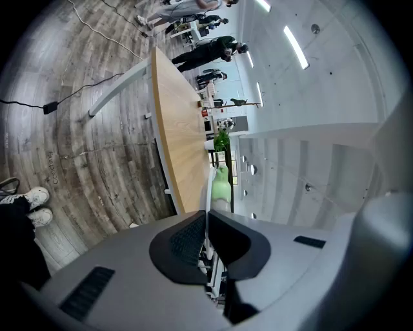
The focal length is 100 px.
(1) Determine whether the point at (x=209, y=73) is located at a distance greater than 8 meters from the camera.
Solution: No.
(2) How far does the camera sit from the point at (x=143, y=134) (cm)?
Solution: Approx. 96.7 centimeters.
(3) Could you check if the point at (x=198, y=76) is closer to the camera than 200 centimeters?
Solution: No.
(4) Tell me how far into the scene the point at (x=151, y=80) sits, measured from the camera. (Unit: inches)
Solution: Approx. 10.0 inches.
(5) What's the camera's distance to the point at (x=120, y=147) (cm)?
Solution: Approx. 69.5 centimeters.
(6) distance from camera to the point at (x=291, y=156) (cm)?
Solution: Approx. 294.6 centimeters.
